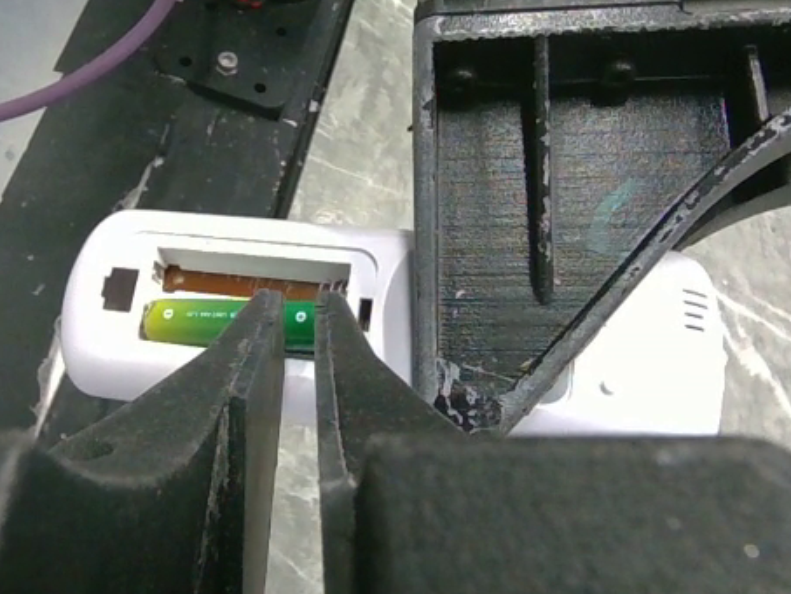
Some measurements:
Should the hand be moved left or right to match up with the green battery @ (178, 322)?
left
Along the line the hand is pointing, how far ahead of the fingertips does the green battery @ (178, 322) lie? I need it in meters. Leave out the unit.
0.006
